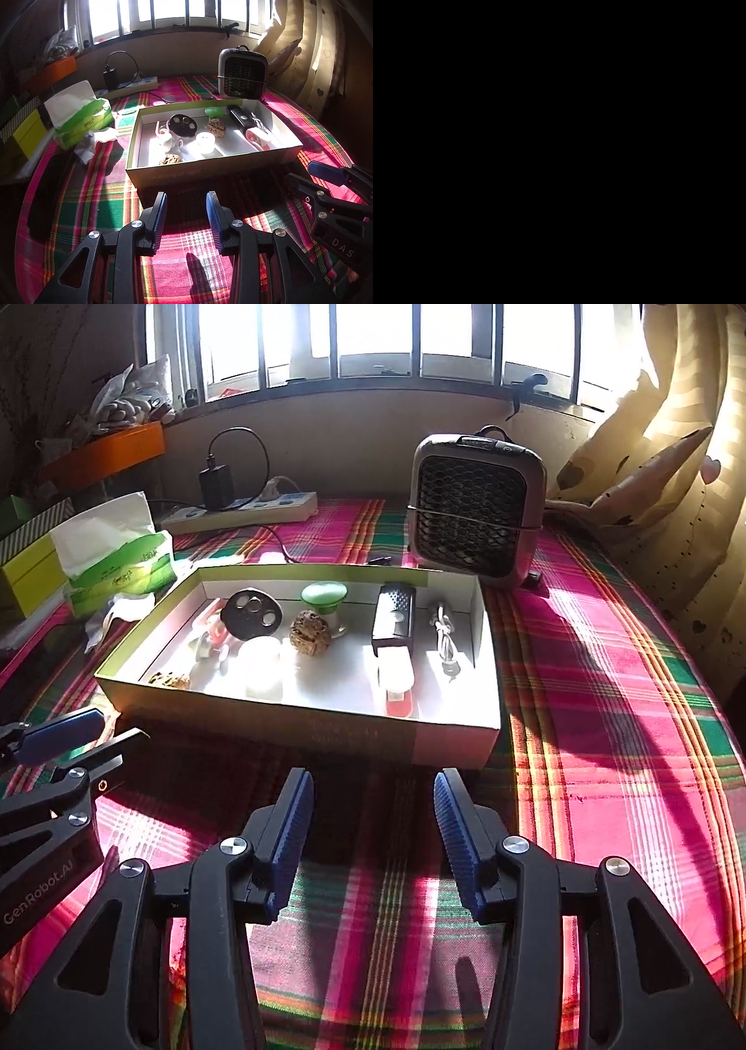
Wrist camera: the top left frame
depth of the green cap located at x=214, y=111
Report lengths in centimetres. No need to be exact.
Approx. 23 centimetres.
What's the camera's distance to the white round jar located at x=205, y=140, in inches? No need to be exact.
Approx. 8 inches.
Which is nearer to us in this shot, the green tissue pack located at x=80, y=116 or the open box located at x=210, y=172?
The open box.
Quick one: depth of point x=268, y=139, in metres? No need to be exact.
Approx. 0.19 metres.
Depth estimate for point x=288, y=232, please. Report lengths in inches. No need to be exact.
Approx. 5 inches.
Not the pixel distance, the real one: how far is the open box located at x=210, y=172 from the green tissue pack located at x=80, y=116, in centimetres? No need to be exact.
Approx. 28 centimetres.
